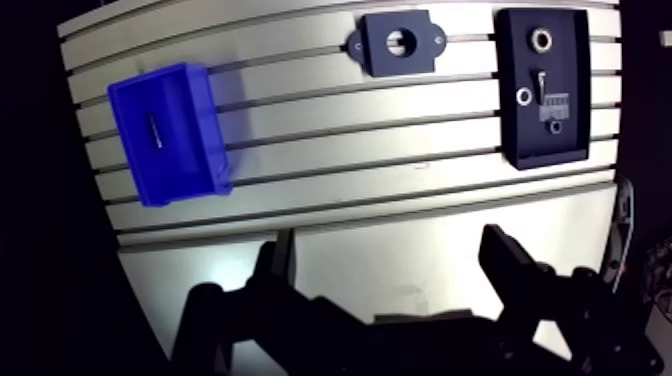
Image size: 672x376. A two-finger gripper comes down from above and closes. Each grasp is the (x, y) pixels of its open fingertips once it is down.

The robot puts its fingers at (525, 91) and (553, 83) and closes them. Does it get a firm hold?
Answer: Yes

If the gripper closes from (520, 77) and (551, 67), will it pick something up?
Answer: Yes

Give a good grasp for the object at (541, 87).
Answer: [[527, 89], [549, 78]]

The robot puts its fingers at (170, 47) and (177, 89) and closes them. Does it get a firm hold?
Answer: Yes

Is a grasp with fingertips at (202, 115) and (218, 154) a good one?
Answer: No

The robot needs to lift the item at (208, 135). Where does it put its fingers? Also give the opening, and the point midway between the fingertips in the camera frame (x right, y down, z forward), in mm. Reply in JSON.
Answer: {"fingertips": [[192, 121], [219, 114]], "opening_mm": 34, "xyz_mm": [-130, -84, 415]}

